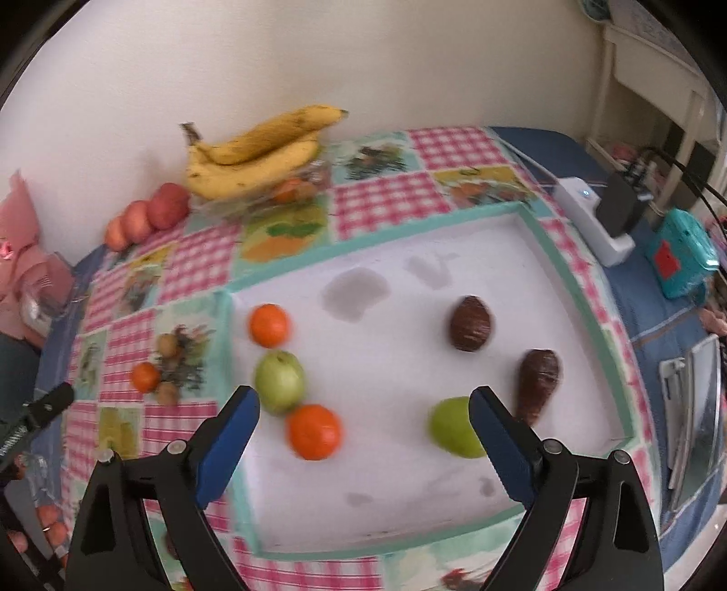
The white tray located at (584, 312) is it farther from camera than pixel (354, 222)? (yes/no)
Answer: no
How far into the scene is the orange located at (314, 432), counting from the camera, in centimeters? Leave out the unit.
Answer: 16.1
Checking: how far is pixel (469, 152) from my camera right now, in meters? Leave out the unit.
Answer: 0.322
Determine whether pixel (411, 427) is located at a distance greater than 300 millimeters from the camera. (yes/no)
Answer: no
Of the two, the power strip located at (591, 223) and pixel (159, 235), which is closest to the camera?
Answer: power strip located at (591, 223)
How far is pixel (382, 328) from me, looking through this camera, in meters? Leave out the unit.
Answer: 0.217
